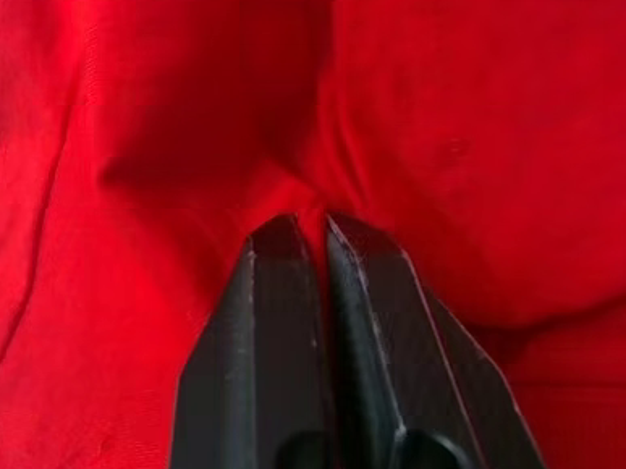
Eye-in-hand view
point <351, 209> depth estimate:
9.8 cm
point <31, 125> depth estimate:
12.5 cm
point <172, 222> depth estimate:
10.0 cm
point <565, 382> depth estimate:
8.7 cm
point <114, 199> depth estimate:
10.1 cm
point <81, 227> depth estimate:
11.0 cm
